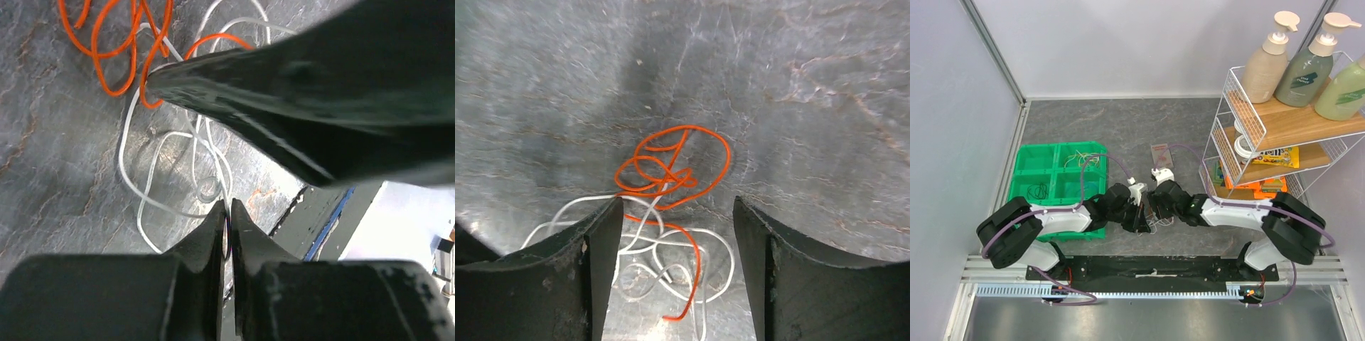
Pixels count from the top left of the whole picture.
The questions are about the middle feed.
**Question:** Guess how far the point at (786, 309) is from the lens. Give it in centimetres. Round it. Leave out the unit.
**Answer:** 8

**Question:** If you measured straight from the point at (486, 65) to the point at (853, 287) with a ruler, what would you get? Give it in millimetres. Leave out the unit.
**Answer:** 210

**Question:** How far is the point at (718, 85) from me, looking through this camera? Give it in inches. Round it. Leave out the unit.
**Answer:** 6

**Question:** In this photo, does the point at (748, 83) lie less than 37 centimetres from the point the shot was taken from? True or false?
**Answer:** True

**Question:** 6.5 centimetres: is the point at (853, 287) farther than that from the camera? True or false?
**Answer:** False

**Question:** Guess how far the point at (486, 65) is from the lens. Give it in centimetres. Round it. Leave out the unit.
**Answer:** 17

